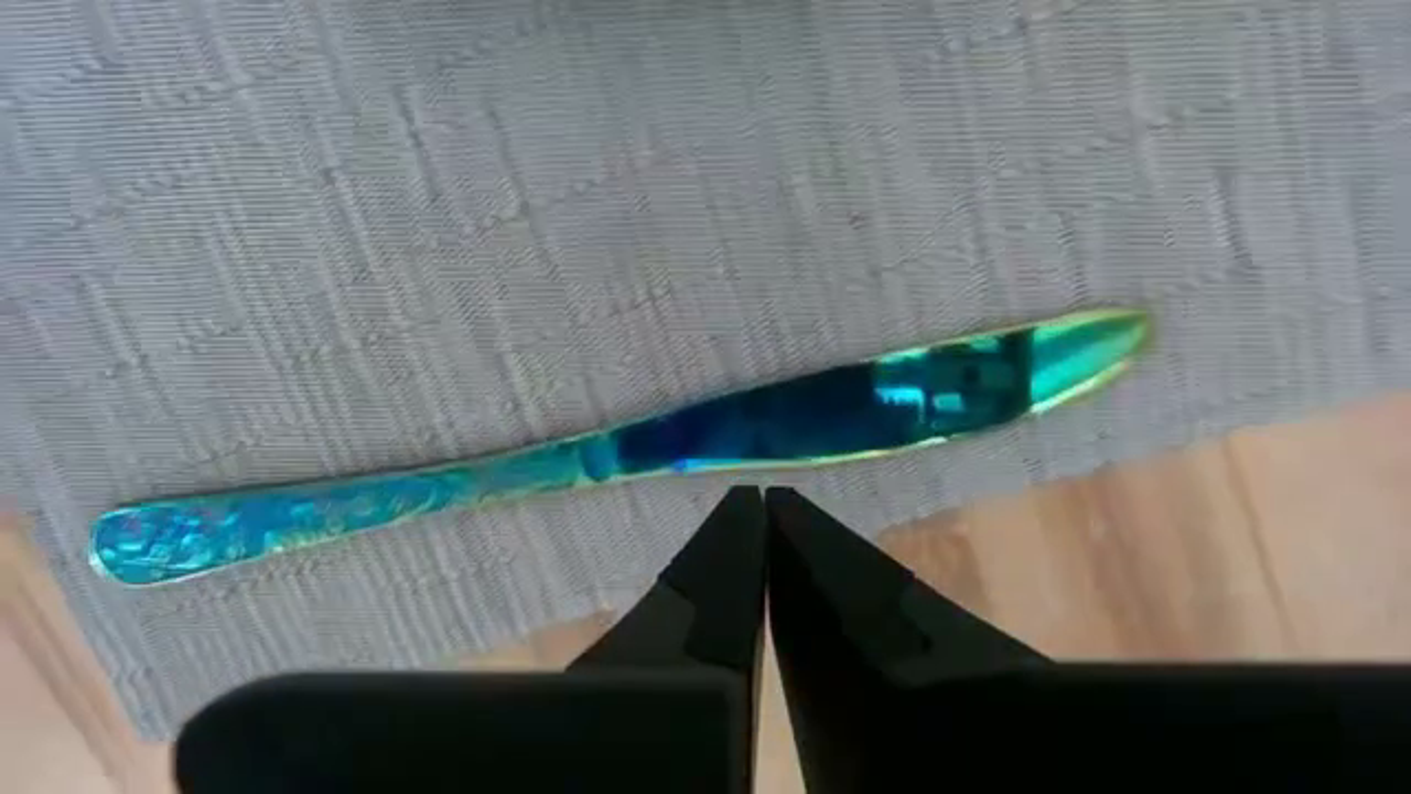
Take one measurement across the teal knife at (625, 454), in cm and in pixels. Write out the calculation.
Real size ≈ 23.5 cm
Opposite edges: (91, 562), (1140, 352)
Size in the image = √((1140 - 91)² + (562 - 352)²) = 1070 px
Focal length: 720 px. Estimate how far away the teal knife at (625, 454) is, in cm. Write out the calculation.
Depth = focal length · real size / size in the image = 720 · 23.5 / 1070 = 15.8 cm
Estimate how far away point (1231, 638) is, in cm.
14.9
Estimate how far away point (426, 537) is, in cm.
15.9
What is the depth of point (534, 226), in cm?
14.3
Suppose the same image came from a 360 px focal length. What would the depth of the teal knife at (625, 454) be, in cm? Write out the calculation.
Depth = focal length · real size / size in the image = 360 · 23.5 / 1070 = 7.9 cm
